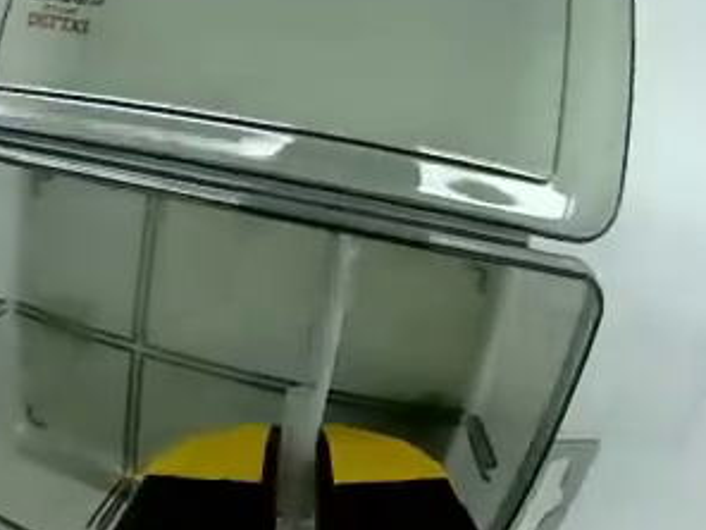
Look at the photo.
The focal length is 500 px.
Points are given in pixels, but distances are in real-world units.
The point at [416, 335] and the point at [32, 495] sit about 13.8 centimetres from each other.
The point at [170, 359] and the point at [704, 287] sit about 17.6 centimetres from each other.
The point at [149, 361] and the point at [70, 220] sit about 5.0 centimetres from each other.
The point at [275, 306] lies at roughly 14.1 centimetres from the camera.
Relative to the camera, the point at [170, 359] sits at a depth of 14.5 centimetres.
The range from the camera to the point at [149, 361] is 14.6 centimetres.
